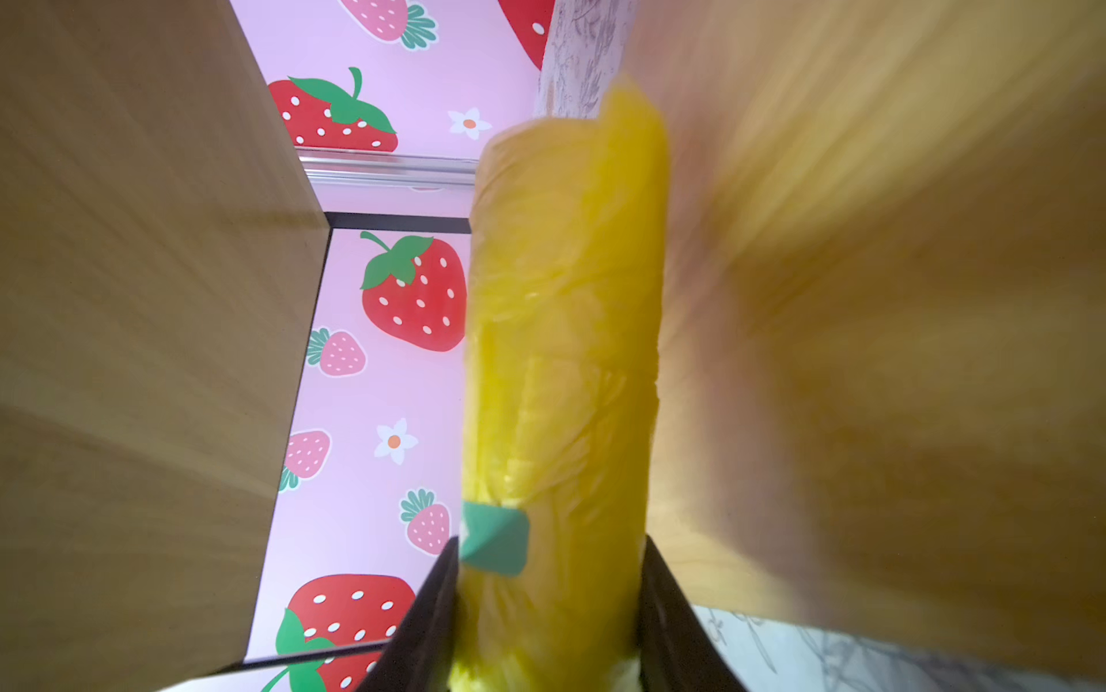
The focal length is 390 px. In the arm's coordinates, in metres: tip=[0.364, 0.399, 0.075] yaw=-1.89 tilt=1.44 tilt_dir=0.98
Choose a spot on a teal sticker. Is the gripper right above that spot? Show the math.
Teal sticker: pixel (497, 527)
Going straight down, the gripper lands at: (547, 560)
Offset right in the picture ~ 0.017 m (measured in the arm's xy plane; from this camera angle, the point appears left of the landing spot)
Offset up in the picture ~ 0.022 m
Picture right, in the arm's axes = (cos(yaw), sin(yaw)) = (cos(-1.89), sin(-1.89)) = (-0.314, -0.949)
Picture up, in the arm's axes = (-sin(yaw), cos(yaw)) = (0.949, -0.314)
Move = offset right * picture right + offset up * picture up = 0.017 * (-0.314, -0.949) + 0.022 * (0.949, -0.314) = (0.016, -0.023) m
Target = tip + move = (0.364, 0.399) + (0.016, -0.023) = (0.380, 0.376) m
Length of the move = sqrt(0.016**2 + (-0.023)**2) = 0.028 m
Lined up (within 0.02 m)? 0.028 >= 0.02, so no
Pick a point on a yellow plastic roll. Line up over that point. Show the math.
Yellow plastic roll: pixel (570, 203)
Going straight down, the gripper lands at: (547, 560)
Offset right in the picture ~ 0.005 m
Offset up in the picture ~ 0.077 m
Picture right, in the arm's axes = (cos(yaw), sin(yaw)) = (cos(-1.89), sin(-1.89)) = (-0.314, -0.949)
Picture up, in the arm's axes = (-sin(yaw), cos(yaw)) = (0.949, -0.314)
Move = offset right * picture right + offset up * picture up = 0.005 * (-0.314, -0.949) + 0.077 * (0.949, -0.314) = (0.072, -0.029) m
Target = tip + move = (0.364, 0.399) + (0.072, -0.029) = (0.436, 0.370) m
Length of the move = sqrt(0.072**2 + (-0.029)**2) = 0.078 m
Lined up before the move (within 0.02 m)? 0.078 >= 0.02, so no
